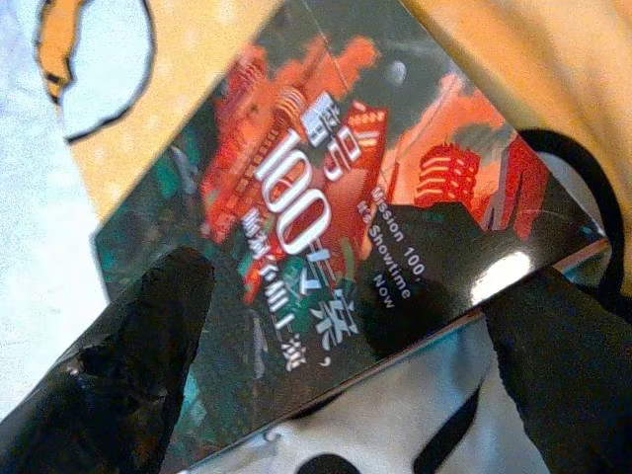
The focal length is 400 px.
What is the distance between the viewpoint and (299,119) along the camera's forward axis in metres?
0.142

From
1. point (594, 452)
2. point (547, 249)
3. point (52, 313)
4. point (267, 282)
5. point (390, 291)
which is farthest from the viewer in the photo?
point (52, 313)

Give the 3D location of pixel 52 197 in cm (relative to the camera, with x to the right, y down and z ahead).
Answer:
(-18.8, -2.6, 28.4)

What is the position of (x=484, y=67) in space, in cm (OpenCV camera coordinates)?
(4.7, -4.6, 11.1)

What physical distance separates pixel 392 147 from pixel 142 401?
0.292ft

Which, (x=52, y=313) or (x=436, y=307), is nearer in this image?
(x=436, y=307)

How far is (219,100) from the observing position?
0.173 meters

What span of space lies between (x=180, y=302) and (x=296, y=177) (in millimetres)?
73

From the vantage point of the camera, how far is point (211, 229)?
17.2cm

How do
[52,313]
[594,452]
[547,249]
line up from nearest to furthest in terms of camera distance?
[594,452] < [547,249] < [52,313]

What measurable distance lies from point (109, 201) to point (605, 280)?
243 millimetres

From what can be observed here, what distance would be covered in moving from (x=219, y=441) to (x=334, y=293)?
0.082 metres

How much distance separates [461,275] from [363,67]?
0.070 metres

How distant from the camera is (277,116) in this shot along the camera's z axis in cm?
15.0

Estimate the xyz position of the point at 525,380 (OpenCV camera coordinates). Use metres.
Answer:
(0.041, 0.029, 0.078)

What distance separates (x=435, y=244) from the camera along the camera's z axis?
105 mm

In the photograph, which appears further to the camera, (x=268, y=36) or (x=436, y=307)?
(x=268, y=36)

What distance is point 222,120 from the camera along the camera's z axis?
0.563ft

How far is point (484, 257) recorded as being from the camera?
0.314 feet

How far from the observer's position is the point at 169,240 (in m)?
0.192

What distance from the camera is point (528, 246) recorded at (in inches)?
3.53

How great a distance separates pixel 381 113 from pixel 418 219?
35mm

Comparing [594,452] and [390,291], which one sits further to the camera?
[390,291]
